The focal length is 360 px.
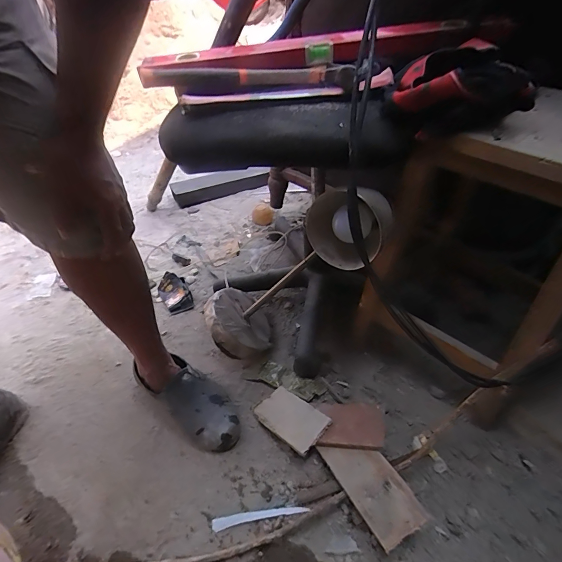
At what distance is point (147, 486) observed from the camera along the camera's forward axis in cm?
61.2

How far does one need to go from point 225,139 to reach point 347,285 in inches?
20.72

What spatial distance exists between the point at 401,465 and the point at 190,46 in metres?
2.222

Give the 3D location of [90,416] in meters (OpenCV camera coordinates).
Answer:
(-0.372, 0.265, 0.701)

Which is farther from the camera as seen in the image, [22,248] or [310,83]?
[22,248]

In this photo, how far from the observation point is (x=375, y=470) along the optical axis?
56.3cm

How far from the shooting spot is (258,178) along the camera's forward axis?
131.5 centimetres

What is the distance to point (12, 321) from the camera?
2.973ft

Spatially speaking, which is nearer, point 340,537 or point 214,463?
point 340,537

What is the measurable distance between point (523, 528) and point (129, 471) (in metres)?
0.633

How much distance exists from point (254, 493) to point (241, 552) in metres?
0.082

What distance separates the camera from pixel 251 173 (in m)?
1.348

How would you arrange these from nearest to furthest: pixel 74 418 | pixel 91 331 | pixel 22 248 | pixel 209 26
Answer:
pixel 74 418 → pixel 91 331 → pixel 22 248 → pixel 209 26

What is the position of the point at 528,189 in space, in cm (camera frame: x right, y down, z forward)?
(30.2, -11.1, 43.8)

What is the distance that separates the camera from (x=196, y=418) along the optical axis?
2.157 feet

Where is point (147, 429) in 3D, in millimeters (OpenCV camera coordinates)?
(-254, 283, 682)

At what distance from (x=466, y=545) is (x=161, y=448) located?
51.0 centimetres

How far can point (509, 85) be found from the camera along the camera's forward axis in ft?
1.349

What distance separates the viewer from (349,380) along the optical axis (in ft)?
2.434

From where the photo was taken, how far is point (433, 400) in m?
0.684

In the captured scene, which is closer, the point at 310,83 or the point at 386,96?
the point at 386,96

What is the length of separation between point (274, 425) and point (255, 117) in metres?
0.513

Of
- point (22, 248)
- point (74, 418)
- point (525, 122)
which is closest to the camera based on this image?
point (525, 122)
